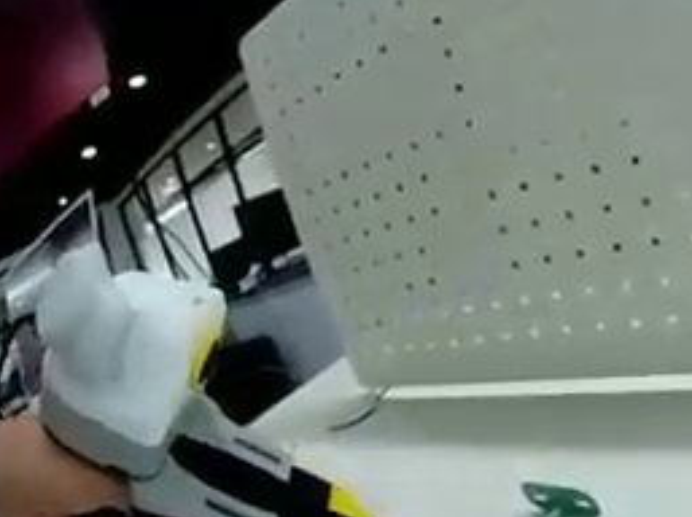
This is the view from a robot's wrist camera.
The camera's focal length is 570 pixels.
### Find the depth of the spot at pixel (402, 71).
A. 39.8 centimetres
B. 64.8 centimetres
A. 39.8 centimetres

### What's the camera depth reading for the spot at pixel (238, 510)?
A. 5.9 centimetres
B. 3.0 centimetres
C. 11.5 centimetres
D. 22.5 centimetres
D. 22.5 centimetres

### What's the depth of the spot at pixel (378, 251) in this frame?
A. 47.1 centimetres
B. 29.5 centimetres
C. 11.6 centimetres
D. 18.5 centimetres
A. 47.1 centimetres

### Between the spot at pixel (437, 499) and the spot at pixel (335, 87), which is at greater depth?
A. the spot at pixel (335, 87)
B. the spot at pixel (437, 499)
A. the spot at pixel (335, 87)

